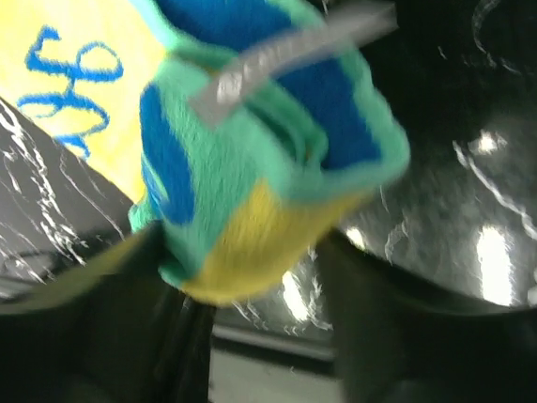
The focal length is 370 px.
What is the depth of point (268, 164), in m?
0.097
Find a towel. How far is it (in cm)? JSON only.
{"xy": [99, 43], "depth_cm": 15.9}
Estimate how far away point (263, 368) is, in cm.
27.4
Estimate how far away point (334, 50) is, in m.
0.109
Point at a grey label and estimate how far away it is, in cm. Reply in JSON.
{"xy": [364, 20], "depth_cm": 11.1}
